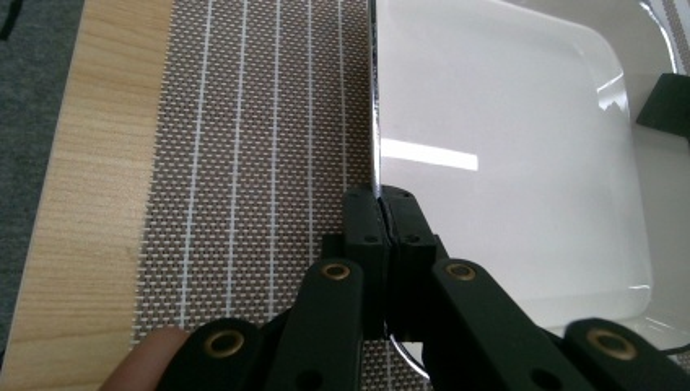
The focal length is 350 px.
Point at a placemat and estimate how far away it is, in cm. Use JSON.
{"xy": [262, 139], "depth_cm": 12.3}
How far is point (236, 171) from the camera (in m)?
0.118
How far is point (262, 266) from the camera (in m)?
0.112
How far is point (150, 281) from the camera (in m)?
0.103
